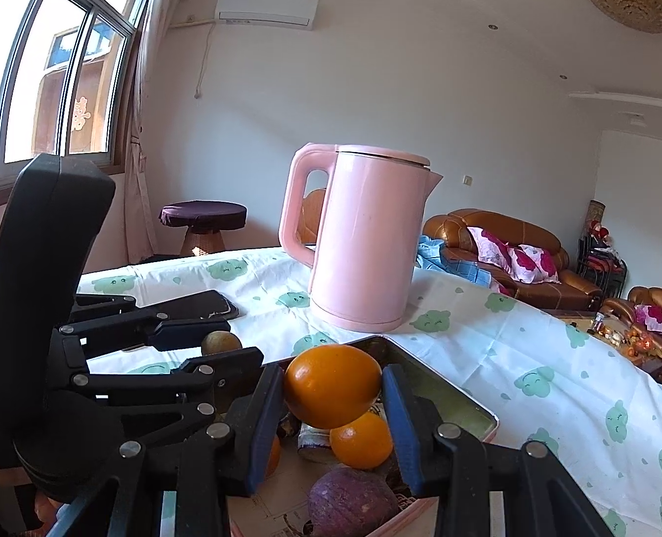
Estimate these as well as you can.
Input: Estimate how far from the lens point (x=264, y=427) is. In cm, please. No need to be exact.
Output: 8
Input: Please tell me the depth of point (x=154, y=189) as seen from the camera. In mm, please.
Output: 2123
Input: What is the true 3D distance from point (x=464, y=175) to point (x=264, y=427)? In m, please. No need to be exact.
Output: 3.04
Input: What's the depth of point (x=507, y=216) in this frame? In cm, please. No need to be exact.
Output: 289
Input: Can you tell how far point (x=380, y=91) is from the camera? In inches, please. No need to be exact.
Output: 88
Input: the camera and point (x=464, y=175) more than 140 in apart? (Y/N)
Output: N
